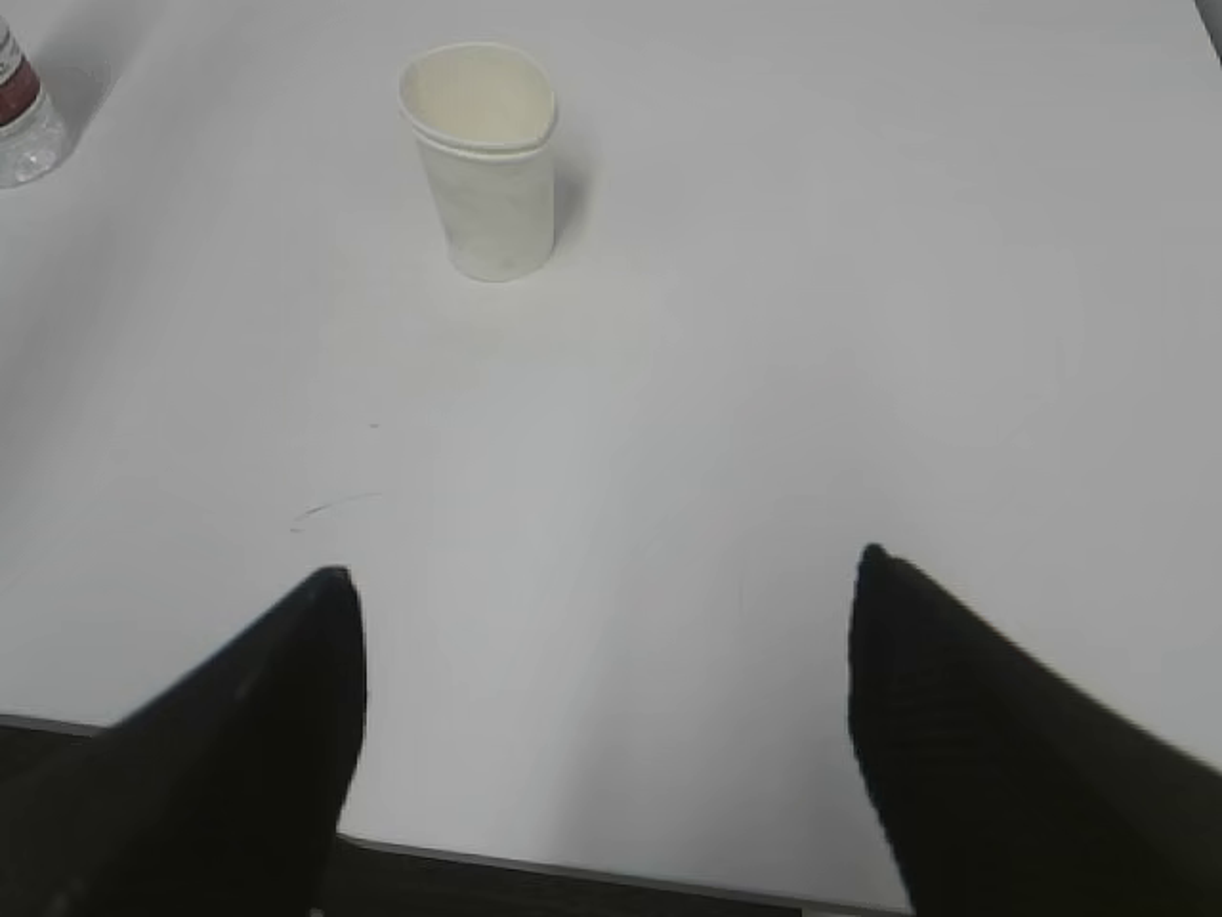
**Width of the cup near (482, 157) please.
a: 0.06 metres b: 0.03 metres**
a

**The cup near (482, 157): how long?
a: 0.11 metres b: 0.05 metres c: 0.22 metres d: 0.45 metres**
a

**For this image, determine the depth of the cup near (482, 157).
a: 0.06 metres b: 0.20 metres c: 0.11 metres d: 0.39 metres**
d

